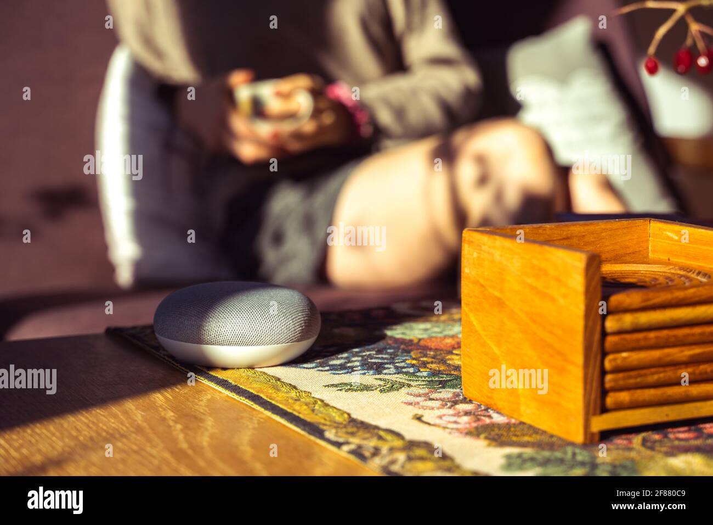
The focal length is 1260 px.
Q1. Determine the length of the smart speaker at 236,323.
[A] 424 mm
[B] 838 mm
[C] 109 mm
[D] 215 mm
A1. [C]

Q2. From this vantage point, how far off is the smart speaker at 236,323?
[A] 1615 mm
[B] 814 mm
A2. [B]

